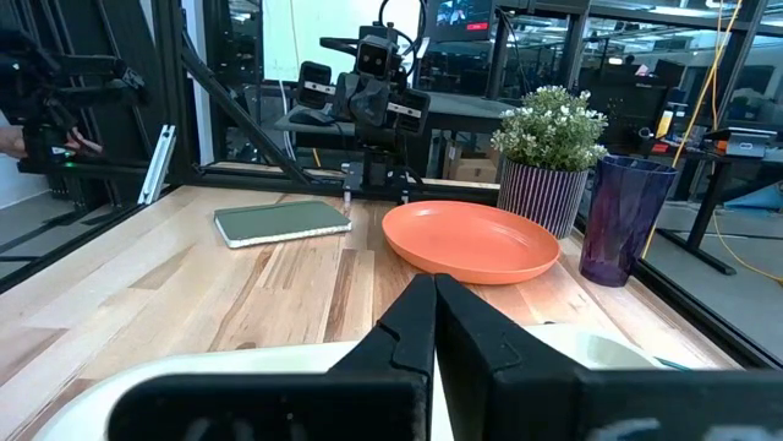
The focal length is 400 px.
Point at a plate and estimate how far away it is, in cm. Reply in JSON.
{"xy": [469, 240], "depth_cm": 62.5}
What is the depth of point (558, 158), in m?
0.597
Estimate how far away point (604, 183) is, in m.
0.503
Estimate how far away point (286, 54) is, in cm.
313.6
